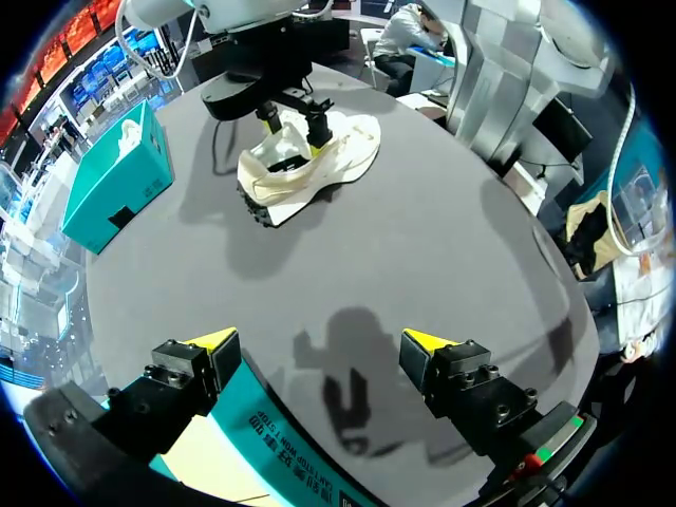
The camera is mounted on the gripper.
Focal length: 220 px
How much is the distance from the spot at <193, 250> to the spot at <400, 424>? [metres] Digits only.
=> 0.418
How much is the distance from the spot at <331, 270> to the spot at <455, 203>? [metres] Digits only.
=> 0.258
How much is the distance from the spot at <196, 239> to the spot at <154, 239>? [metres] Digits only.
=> 0.118
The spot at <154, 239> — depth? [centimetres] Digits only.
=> 34.4
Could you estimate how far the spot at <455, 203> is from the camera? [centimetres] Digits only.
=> 35.5
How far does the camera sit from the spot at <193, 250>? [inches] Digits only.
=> 13.1
